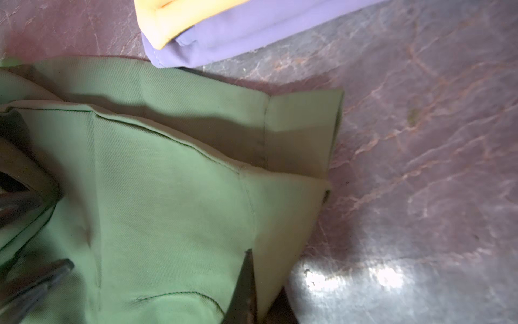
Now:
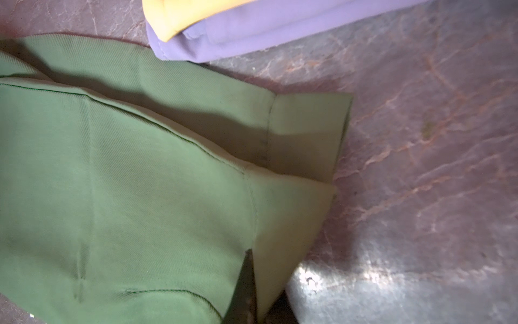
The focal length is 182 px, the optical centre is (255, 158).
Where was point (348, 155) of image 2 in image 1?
[338, 146]
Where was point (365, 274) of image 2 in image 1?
[361, 263]
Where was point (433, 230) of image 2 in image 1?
[425, 215]
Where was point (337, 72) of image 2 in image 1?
[323, 67]
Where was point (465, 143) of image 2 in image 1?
[450, 127]
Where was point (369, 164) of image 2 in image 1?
[359, 154]
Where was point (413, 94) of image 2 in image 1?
[396, 83]
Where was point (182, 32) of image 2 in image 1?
[175, 40]
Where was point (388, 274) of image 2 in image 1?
[384, 262]
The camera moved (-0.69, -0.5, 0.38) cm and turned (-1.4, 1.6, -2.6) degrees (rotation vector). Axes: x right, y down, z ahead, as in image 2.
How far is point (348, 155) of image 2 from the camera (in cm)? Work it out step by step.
Match in image 1: (338, 146)
Lens distortion: small
Corrected for the turn = (338, 146) rotated by (1.4, -1.6, 2.6) degrees = (333, 145)
Shift in x = 333 - 348 = -15 px
Pixels from centre = 333 - 255 = 78 px
Depth = (focal length * move right - pixels from centre * move ahead) / shift = (182 * (-0.69) - 78 * 0.38) / (-15) = (-125.58 - 29.64) / (-15) = -155.22 / (-15) = 10.3 cm
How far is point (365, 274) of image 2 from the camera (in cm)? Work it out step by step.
Match in image 1: (361, 263)
Lens distortion: small, but non-square pixels can throw off triangulation
Estimated depth ≈ 9.9 cm
